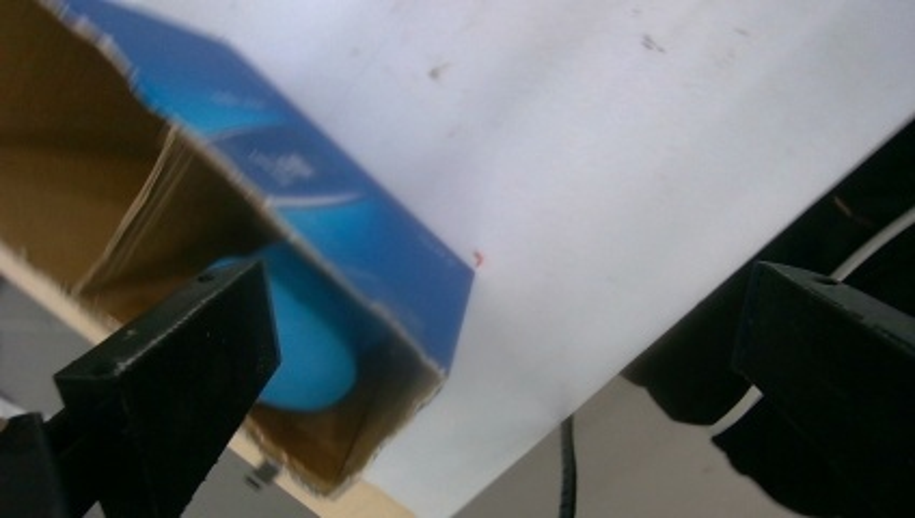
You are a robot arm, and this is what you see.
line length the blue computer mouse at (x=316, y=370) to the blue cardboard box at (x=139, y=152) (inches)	8.9
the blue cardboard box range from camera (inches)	12.5
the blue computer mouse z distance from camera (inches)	8.2
